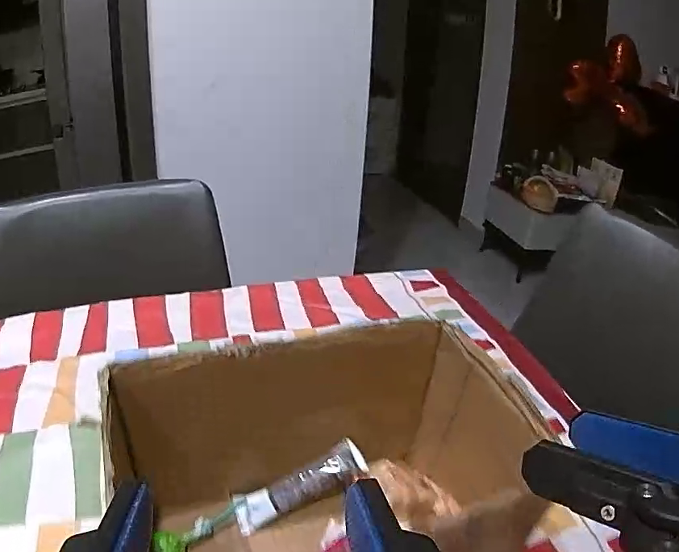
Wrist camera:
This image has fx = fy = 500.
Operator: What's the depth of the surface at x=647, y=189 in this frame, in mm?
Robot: 2607 millimetres.
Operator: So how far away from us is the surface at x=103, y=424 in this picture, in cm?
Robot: 22.0 centimetres.
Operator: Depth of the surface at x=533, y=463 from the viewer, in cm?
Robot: 14.6 centimetres.
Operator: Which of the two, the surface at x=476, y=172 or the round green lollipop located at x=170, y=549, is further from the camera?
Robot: The surface at x=476, y=172.
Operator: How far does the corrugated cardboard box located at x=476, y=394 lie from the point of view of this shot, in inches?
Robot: 12.5 inches.
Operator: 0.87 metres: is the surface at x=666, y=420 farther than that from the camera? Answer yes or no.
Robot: No.
